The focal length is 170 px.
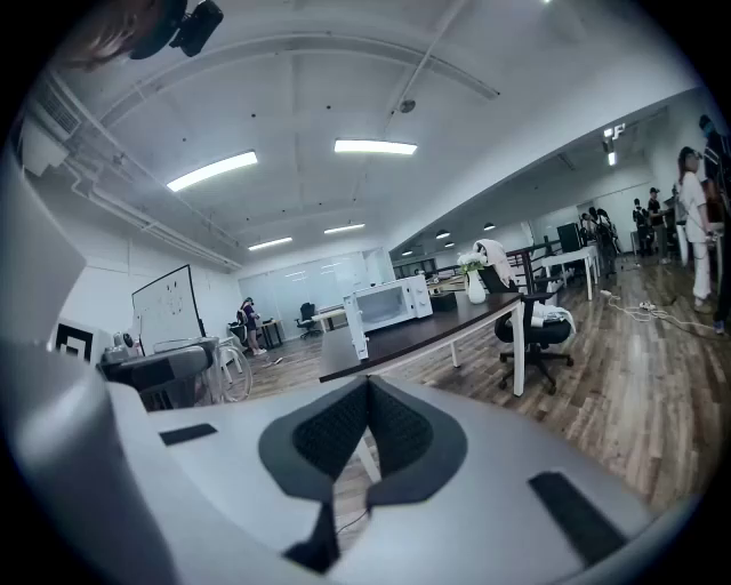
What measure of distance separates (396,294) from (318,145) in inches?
130.85

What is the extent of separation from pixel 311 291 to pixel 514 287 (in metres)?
5.462

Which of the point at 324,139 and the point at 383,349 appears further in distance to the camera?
the point at 324,139

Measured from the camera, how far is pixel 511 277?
4.081 feet

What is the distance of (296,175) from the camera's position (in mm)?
3243

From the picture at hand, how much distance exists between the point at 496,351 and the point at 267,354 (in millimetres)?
4831

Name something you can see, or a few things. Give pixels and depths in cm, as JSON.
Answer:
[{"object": "microwave", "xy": [388, 303], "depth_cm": 121.0}]

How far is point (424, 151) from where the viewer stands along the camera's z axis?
3.234m

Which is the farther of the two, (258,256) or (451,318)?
(258,256)

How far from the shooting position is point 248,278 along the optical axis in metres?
5.235

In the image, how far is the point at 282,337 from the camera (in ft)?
17.672

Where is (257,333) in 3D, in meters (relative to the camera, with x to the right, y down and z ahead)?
(-3.552, 1.283, 4.813)

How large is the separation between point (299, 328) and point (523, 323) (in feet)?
19.027

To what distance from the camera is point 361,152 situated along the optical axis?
3074mm

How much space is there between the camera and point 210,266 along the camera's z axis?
379.4 centimetres

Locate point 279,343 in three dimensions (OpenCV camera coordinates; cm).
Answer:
(-293.2, 164.6, 508.2)

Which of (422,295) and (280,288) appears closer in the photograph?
(422,295)

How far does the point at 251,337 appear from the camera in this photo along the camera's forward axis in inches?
165.98
